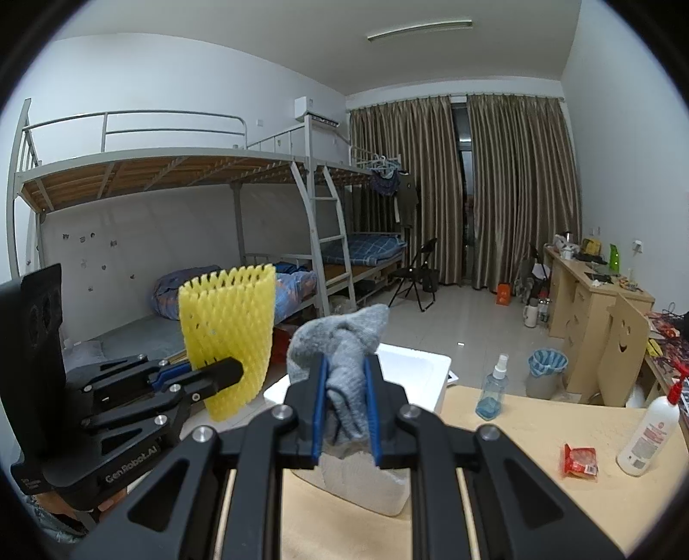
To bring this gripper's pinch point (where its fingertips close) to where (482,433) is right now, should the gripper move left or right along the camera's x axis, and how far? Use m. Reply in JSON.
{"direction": "right", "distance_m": 0.040}

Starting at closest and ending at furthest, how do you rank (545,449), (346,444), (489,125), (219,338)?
(346,444)
(219,338)
(545,449)
(489,125)

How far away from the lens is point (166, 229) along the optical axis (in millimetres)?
1759

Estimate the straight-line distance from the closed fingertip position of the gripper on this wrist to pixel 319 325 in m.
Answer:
0.025

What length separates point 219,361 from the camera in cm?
14.7

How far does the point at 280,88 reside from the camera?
7.955ft

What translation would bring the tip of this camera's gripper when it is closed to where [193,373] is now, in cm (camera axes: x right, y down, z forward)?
(-9.0, 1.0, 0.3)

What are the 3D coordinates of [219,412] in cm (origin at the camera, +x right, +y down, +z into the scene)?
(-9.0, 8.6, 16.2)

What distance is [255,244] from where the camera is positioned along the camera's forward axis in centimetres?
258.9

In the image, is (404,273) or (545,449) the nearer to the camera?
(545,449)

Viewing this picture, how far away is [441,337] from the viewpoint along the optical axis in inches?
85.29

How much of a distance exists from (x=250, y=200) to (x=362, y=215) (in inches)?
75.64

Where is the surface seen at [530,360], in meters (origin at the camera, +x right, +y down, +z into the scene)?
(1.113, 0.402, 1.258)

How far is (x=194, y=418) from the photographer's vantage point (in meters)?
1.280

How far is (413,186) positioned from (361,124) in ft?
4.425

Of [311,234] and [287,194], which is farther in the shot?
[287,194]

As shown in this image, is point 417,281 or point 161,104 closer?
point 161,104

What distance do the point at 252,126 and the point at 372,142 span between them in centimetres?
190.0

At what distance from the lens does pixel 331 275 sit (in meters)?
2.343

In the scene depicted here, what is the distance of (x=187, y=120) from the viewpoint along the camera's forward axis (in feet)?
5.515

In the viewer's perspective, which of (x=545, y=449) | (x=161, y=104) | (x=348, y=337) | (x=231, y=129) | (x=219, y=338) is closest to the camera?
(x=348, y=337)

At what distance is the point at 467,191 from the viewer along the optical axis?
10.301 feet

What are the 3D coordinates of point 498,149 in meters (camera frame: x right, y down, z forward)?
(1.933, -1.806, 2.535)

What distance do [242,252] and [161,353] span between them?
150.5 cm

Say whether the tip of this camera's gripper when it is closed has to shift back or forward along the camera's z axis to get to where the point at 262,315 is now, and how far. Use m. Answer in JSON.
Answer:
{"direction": "forward", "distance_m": 0.031}

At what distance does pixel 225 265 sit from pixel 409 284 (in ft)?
7.464

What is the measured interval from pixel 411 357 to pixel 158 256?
7.049 ft
